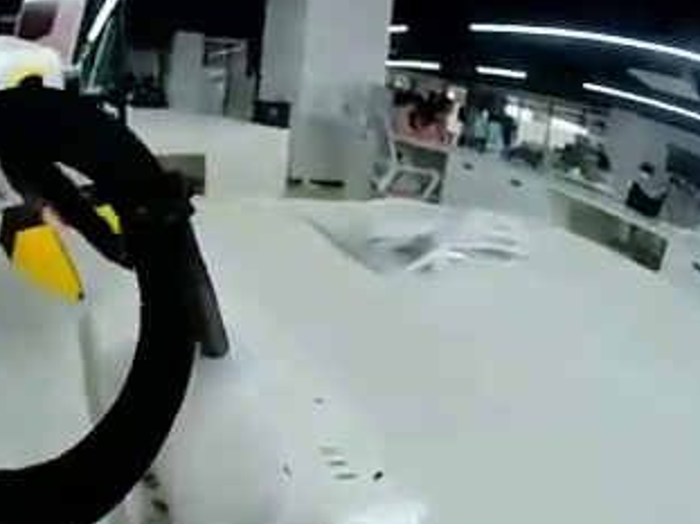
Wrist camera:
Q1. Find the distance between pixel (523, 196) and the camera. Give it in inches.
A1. 99.1in from the camera.

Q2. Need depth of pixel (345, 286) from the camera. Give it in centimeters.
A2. 38.2cm, roughly.

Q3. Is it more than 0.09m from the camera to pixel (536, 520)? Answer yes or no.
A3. yes

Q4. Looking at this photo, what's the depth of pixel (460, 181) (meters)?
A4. It's 2.848m away.

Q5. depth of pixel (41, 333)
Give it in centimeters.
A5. 23.1cm.

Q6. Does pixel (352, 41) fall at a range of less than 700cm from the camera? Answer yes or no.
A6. yes

